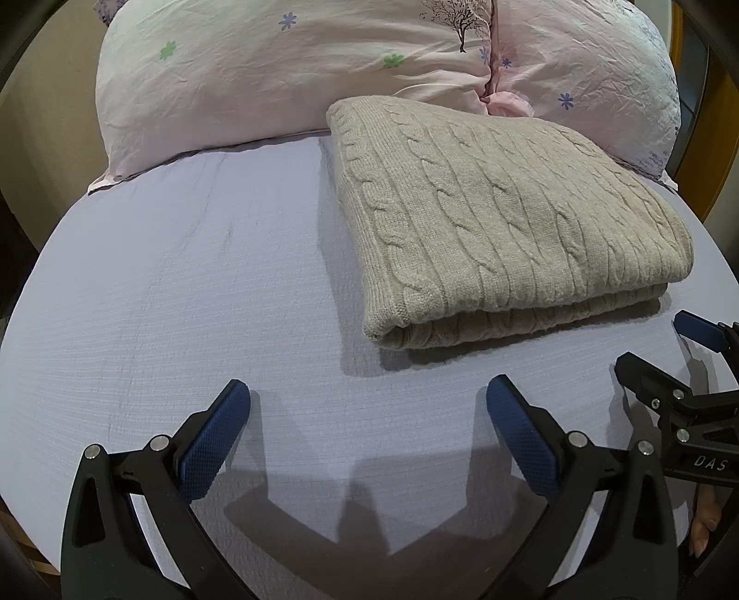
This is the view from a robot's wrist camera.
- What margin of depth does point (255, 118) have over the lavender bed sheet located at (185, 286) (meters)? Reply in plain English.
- Roughly 0.068 m.
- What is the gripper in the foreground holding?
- Nothing, its jaws are empty.
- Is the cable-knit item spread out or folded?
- The cable-knit item is folded.
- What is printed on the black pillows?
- The pillows are pale pink and white, not black.
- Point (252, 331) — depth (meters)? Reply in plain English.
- Depth: 0.166 m.
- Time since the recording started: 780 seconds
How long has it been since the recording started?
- It has been 780 seconds since the recording started.
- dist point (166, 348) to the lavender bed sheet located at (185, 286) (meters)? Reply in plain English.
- Around 0.048 m.
